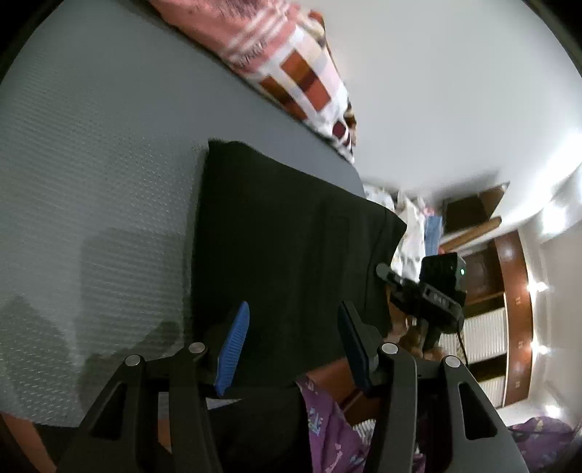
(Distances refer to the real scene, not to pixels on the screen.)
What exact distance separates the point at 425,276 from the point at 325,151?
40.9 cm

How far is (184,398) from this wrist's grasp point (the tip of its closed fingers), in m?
0.087

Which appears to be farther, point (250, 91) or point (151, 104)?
point (250, 91)

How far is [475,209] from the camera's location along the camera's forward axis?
1208mm

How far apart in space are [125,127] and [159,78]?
0.097m

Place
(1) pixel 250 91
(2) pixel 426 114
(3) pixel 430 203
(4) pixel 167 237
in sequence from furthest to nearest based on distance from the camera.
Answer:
(3) pixel 430 203 → (2) pixel 426 114 → (1) pixel 250 91 → (4) pixel 167 237

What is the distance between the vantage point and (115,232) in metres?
0.124

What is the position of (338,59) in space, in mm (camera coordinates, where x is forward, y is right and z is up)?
(446, 129, 504)

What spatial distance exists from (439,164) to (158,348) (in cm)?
125.2

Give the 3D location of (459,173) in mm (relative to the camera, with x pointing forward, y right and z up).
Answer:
(962, 964, 405)

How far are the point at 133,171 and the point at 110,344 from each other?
0.132 meters

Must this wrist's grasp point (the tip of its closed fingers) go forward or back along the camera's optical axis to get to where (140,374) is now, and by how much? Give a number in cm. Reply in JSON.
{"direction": "back", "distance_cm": 7.4}

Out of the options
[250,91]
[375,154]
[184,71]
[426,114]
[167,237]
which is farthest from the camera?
[375,154]

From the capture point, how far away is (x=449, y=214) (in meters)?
1.313

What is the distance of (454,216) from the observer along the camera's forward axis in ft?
4.305

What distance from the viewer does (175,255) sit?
0.540 feet

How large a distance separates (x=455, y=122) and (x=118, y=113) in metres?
1.040

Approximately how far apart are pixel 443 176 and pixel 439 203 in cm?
37.1

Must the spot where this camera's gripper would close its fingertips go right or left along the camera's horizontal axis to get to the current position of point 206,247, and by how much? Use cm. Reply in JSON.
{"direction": "left", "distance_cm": 7.0}

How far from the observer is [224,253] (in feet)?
0.586

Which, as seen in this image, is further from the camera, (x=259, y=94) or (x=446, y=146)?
(x=446, y=146)

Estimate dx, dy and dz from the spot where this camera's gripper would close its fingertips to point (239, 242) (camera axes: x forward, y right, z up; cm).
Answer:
(5.4, -4.2, 3.6)

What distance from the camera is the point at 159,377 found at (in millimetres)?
61

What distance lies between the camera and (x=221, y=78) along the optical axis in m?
0.268

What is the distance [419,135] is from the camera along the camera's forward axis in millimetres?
736

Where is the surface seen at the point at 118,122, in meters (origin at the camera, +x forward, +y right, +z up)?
(0.132, -0.152, 0.108)

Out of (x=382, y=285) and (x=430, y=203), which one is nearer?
(x=382, y=285)
